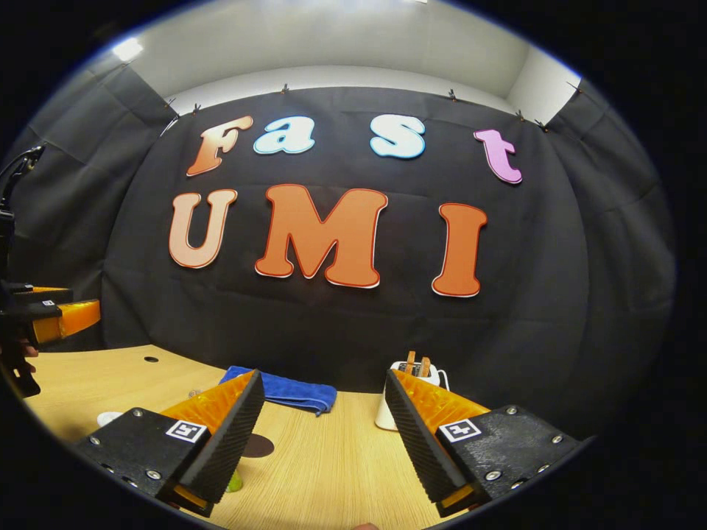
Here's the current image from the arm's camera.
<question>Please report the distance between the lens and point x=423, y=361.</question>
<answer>19in</answer>
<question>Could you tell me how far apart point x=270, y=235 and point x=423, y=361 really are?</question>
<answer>21in</answer>
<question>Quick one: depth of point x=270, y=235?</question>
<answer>24in</answer>
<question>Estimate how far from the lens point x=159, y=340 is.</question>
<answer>23in</answer>
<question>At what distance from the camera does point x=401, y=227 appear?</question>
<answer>24in</answer>
